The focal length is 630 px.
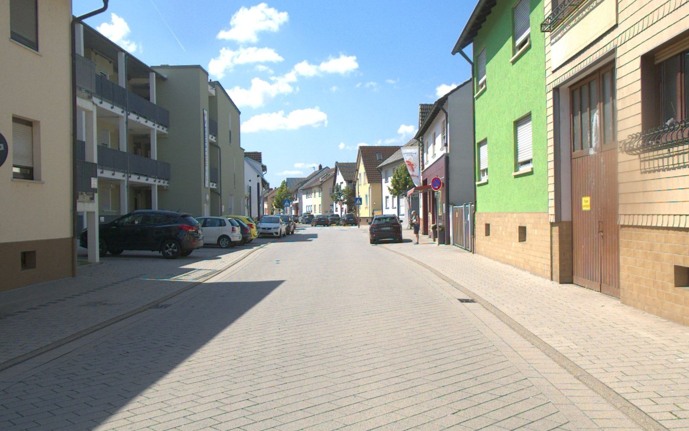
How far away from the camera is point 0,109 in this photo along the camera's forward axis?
13.1m

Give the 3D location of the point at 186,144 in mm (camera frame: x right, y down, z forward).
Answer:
(-9694, -4181, 39201)

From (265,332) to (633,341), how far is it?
464cm

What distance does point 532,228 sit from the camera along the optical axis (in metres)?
15.3

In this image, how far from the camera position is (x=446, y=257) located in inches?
870

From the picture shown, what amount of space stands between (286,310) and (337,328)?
2039 mm

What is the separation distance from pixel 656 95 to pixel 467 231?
16012 mm

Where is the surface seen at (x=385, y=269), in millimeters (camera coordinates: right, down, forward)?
(1178, 1479, 18443)

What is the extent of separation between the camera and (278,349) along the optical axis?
742 cm

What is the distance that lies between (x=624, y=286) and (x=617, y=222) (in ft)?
5.18

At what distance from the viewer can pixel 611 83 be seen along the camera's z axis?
1128cm

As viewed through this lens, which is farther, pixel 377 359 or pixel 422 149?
pixel 422 149

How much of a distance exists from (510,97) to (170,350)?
12650mm

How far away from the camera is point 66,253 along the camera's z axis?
16.0m

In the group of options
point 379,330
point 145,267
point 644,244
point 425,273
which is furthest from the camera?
point 145,267

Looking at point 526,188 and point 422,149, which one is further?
point 422,149

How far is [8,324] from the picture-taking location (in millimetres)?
9751

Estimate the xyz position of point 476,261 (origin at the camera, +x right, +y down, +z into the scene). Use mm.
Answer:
(4088, 1354, 19647)

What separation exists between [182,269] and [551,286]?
11318 mm

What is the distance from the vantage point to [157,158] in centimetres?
3693

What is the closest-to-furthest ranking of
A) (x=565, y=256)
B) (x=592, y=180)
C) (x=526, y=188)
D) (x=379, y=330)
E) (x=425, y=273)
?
(x=379, y=330)
(x=592, y=180)
(x=565, y=256)
(x=526, y=188)
(x=425, y=273)

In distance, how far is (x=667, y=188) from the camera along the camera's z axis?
848cm

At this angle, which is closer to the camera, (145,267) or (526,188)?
(526,188)
